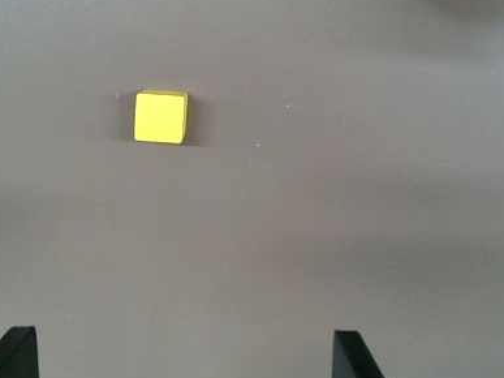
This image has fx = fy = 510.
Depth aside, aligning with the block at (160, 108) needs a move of 5.0 cm left and 7.0 cm up.
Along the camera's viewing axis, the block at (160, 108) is 51.6 cm out.
